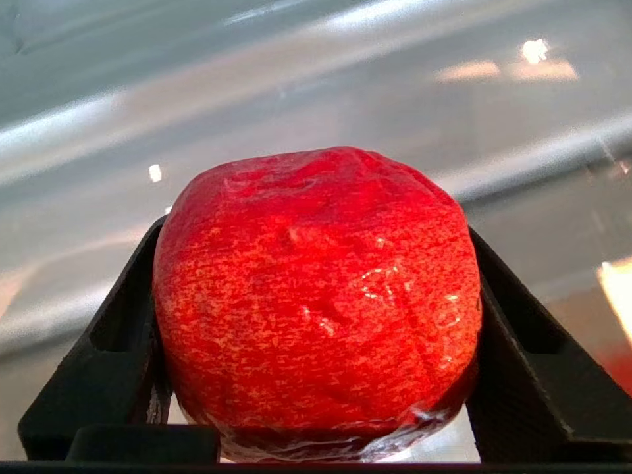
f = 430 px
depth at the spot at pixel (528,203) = 0.26 metres
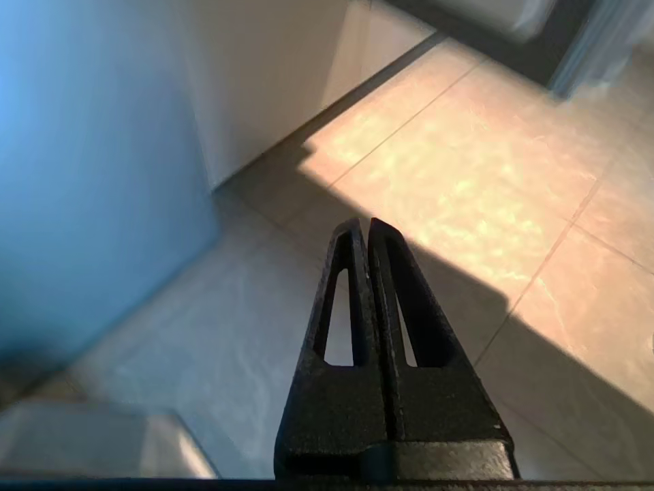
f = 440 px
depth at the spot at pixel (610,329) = 1.13 metres
